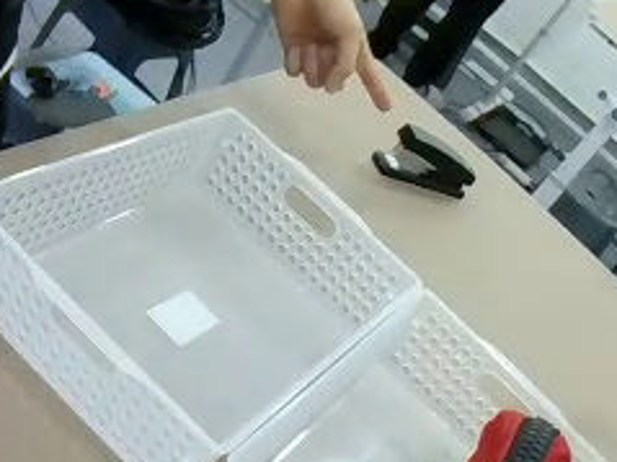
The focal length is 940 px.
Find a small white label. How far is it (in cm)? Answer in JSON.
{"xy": [184, 316], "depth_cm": 65.9}
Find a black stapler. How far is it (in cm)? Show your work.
Pixel: (422, 161)
Endpoints: (398, 149), (463, 190)
Apparent size = √((463 − 398)² + (190 − 149)²) = 77 px
Real size ≈ 8.6 cm
Depth = focal length × real size ÷ apparent size = 940 × 8.6 ÷ 77 = 105.0 cm
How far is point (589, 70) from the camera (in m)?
3.724
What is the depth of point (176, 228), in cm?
71.5
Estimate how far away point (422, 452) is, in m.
0.701
